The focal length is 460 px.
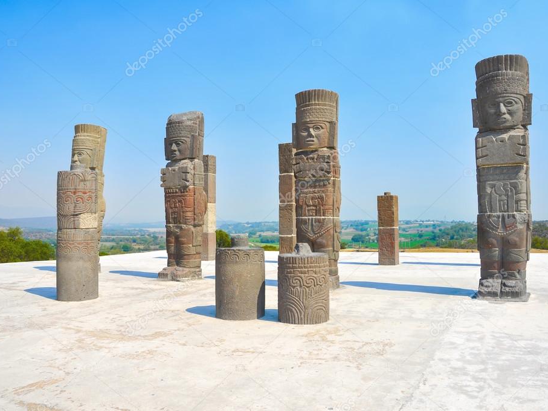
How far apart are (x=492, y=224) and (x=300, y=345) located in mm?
4884

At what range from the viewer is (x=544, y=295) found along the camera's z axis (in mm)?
8486

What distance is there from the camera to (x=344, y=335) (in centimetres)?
575

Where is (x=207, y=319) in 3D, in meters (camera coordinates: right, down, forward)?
(-0.97, 1.67, 6.81)

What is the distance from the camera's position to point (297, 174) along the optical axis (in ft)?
32.2

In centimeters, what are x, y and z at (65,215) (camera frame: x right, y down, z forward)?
(-397, 19, 890)

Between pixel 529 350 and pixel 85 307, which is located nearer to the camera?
pixel 529 350

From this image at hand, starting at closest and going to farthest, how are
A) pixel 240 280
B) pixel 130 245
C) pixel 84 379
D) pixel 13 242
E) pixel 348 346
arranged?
pixel 84 379 < pixel 348 346 < pixel 240 280 < pixel 13 242 < pixel 130 245

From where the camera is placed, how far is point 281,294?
6554 millimetres

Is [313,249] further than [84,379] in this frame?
Yes

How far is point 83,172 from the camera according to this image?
29.6ft

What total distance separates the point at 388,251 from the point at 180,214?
7331mm

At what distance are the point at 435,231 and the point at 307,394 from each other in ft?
168

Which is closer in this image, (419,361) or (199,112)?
(419,361)

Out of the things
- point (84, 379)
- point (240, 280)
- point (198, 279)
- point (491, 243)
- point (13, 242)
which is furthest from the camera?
point (13, 242)

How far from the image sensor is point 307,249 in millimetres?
6780

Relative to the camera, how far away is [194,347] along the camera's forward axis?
17.3ft

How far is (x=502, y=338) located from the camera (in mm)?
5508

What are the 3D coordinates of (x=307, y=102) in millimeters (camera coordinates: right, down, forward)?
(706, -2144, 9604)

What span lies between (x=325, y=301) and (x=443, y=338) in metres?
1.66

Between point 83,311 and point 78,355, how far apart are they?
273cm

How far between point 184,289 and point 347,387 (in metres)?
6.60

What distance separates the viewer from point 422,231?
175 feet
